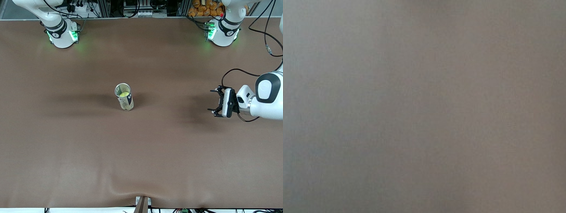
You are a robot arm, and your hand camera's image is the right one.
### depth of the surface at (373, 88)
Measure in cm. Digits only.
35.2

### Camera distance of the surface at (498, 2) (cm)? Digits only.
45.9

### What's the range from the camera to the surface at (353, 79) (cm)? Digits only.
34.9

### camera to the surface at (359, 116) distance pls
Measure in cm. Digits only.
33.6

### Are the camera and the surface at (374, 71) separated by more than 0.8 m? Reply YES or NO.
NO

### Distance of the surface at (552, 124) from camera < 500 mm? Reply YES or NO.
YES

